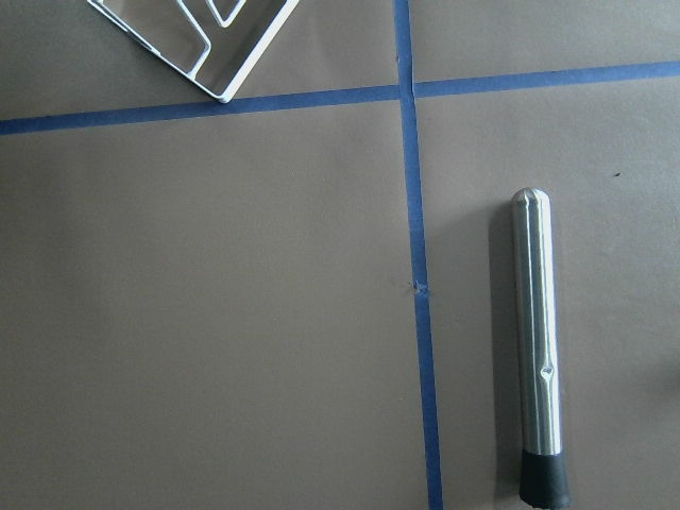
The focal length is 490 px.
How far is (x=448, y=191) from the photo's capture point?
336 mm

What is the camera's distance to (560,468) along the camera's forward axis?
324mm

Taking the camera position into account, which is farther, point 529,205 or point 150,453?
point 150,453

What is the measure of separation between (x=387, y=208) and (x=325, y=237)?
0.153 ft

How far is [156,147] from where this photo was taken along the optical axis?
0.339 m

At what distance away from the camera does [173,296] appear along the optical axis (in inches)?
13.57

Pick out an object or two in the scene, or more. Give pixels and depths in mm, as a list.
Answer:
- muddler [537, 351]: 322 mm

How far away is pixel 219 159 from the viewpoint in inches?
13.32

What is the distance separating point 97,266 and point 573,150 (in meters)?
0.335

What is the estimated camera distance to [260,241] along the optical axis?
34.1cm

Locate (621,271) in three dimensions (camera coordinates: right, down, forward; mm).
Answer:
(191, 9, 335)

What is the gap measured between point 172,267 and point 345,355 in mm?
135

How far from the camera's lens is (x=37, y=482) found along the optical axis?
35.5 cm

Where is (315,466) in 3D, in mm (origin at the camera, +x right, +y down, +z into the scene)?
(-18, 148, 349)

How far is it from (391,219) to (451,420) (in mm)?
146

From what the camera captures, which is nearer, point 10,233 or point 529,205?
point 529,205

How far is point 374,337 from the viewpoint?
34.3 cm
